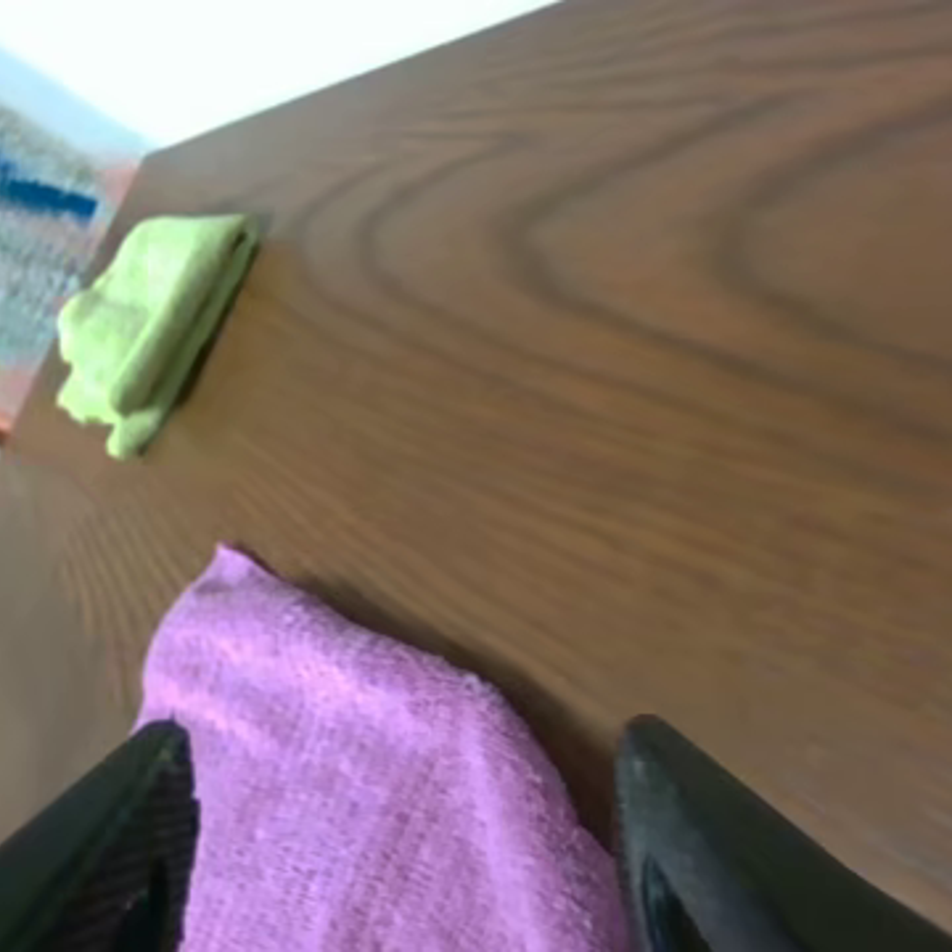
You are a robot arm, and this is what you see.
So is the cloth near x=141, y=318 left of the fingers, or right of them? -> left
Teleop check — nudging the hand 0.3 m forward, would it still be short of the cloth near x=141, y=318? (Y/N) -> Y
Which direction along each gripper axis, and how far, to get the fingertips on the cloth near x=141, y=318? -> left: 0.148 m / down: 0.053 m / forward: 0.410 m
